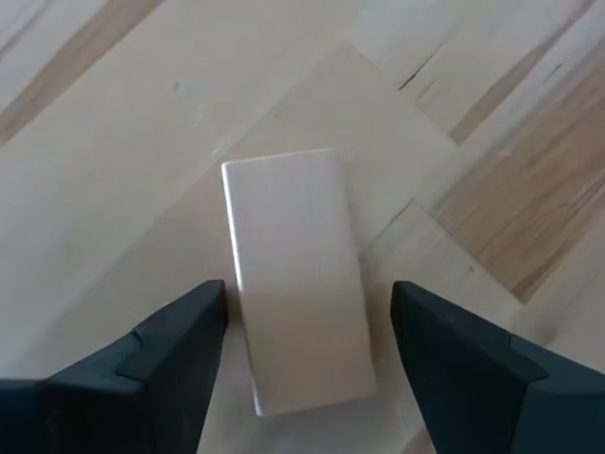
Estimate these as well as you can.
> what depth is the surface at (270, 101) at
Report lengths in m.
0.105 m
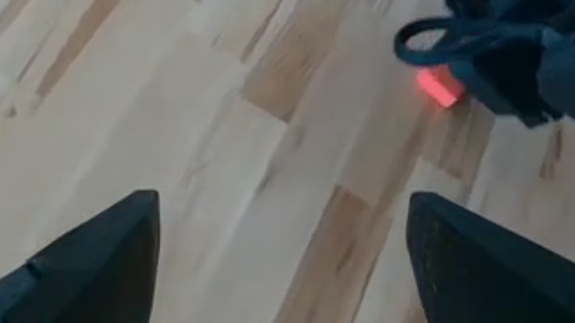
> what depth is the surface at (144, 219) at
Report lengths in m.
0.091 m
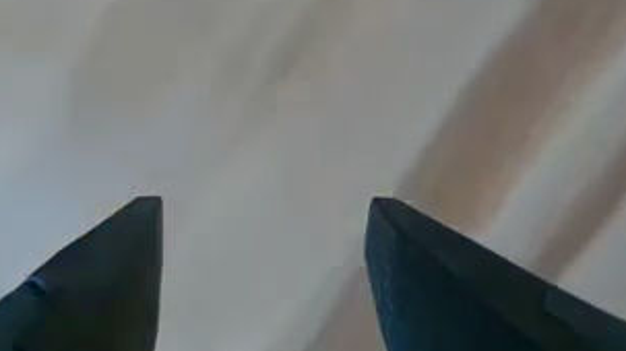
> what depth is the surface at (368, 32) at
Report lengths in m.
0.270 m
